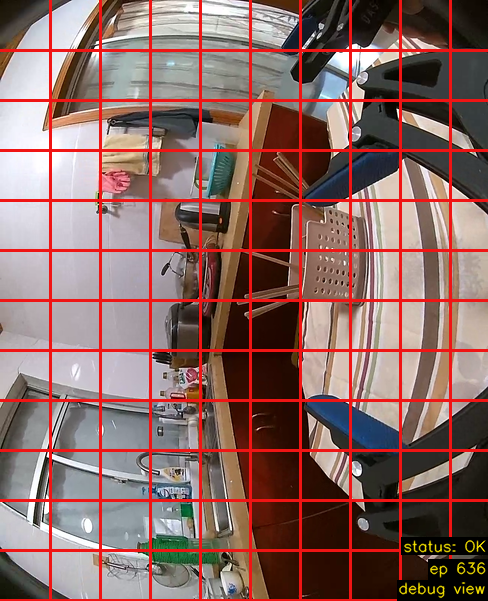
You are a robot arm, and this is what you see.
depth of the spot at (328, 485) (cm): 55
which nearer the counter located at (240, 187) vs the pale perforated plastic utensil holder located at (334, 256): pale perforated plastic utensil holder
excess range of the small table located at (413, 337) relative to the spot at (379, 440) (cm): 22
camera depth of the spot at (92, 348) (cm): 162
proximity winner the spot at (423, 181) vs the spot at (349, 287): spot at (423, 181)
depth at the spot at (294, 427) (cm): 77
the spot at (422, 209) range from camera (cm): 27
